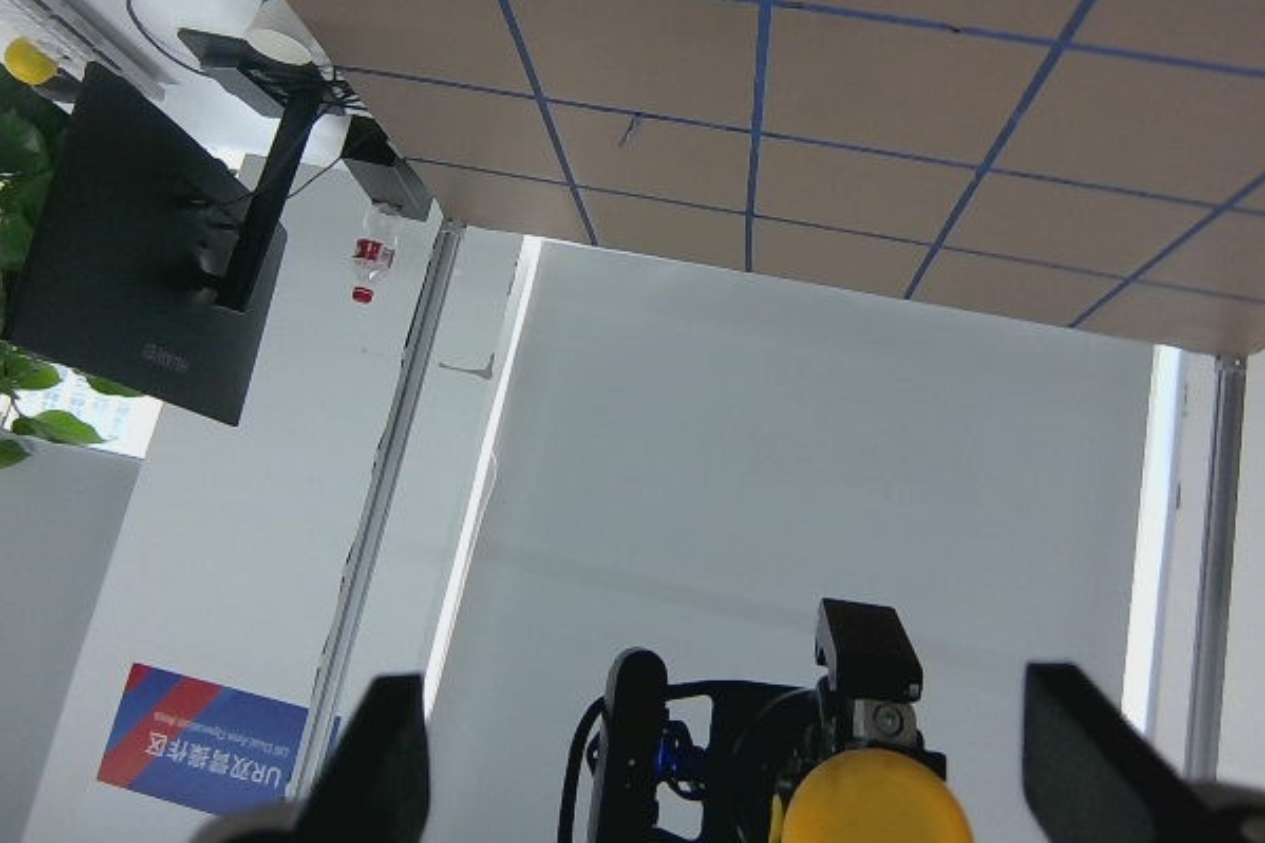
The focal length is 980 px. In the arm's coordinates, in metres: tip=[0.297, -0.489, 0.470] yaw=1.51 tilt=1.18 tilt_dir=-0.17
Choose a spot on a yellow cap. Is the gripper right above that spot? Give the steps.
Yellow cap: at (869, 795)
Going straight down, the gripper lands: above the picture
Offset right in the picture ≈ 0.054 m
Offset up in the picture ≈ -0.123 m
Picture right, in the arm's axes = (cos(yaw), sin(yaw)) = (cos(1.51), sin(1.51)) = (0.061, 0.998)
Picture up, in the arm's axes = (-sin(yaw), cos(yaw)) = (-0.998, 0.061)
Move = offset right × picture right + offset up × picture up = 0.054 × (0.061, 0.998) + (-0.123) × (-0.998, 0.061) = (0.126, 0.046) m
New position = tip + move = (0.297, -0.489) + (0.126, 0.046) = (0.423, -0.443) m
Length of the move = √(0.126² + 0.046²) = 0.134 m
Lined up (within 0.02 m)? 0.134 ≥ 0.02, so no
